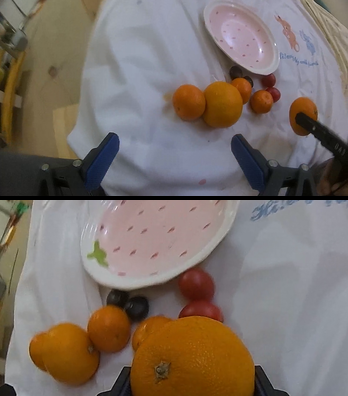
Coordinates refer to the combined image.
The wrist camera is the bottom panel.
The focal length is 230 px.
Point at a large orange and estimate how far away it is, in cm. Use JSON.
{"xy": [192, 379], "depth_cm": 8.6}
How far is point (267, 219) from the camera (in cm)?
20.3
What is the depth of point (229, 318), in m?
0.189
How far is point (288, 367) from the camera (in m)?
0.152
